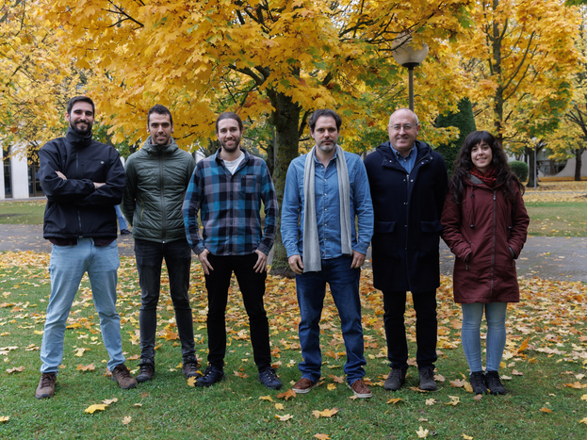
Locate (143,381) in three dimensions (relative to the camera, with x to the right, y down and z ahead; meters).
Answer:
(-1.24, 1.33, 4.10)

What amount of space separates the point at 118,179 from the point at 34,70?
395 inches

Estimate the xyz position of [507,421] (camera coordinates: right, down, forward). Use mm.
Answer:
(1429, 1348, 3373)

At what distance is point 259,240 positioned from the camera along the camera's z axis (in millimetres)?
3999

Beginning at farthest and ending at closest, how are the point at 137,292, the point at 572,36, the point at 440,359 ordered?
1. the point at 572,36
2. the point at 137,292
3. the point at 440,359

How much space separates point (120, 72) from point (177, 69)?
1845mm

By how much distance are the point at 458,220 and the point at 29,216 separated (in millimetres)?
24115

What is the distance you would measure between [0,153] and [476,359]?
32.6 meters

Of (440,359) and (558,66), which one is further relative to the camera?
(558,66)

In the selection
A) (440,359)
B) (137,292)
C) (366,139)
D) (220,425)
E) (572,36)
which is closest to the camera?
(220,425)

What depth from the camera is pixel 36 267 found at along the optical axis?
10.3 m

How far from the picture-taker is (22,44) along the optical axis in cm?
1124

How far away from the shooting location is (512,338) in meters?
5.29

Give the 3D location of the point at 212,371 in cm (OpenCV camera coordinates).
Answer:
(-66, 124, 408)

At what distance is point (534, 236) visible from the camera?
13.5 meters

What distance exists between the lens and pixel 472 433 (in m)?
3.19

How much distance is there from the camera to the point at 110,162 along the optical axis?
13.1 ft

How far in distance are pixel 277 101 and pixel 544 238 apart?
859 cm

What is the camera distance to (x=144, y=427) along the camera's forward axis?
330cm

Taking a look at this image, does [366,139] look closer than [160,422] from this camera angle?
No

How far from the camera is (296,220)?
154 inches

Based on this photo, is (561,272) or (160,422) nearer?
(160,422)

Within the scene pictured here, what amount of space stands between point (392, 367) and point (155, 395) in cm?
188
